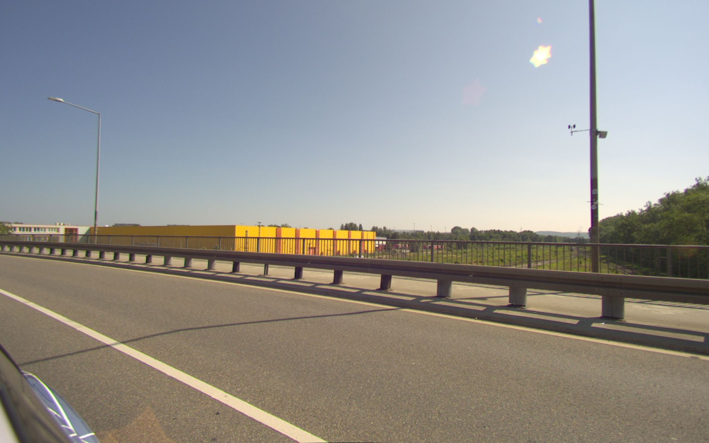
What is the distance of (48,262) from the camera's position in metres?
16.8

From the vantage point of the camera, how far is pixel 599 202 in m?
7.99

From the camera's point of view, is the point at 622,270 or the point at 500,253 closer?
the point at 622,270

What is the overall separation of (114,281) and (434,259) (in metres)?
9.26

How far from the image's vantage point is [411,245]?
10573mm

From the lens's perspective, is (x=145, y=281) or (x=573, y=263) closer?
(x=573, y=263)

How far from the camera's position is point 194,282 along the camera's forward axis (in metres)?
10.4

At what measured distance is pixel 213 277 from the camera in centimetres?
1087

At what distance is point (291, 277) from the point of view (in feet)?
35.2

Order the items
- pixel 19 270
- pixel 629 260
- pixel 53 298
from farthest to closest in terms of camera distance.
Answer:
pixel 19 270
pixel 53 298
pixel 629 260

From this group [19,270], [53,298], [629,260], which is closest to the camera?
[629,260]

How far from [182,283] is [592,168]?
10587 millimetres

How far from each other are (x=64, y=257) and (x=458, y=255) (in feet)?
63.6

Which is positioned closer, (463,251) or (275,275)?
(463,251)

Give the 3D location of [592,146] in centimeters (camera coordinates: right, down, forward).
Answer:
(535, -157, 809)

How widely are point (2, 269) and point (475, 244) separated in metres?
17.1

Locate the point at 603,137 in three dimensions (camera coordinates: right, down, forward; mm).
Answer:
(5535, -1756, 7997)

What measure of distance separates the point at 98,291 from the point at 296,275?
16.6 feet

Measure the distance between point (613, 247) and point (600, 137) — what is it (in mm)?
2365

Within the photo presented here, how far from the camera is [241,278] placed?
10.3m

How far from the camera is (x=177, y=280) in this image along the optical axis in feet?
35.7

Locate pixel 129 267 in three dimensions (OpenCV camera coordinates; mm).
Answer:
(-8337, 1734, 14021)

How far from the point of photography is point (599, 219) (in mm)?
7958
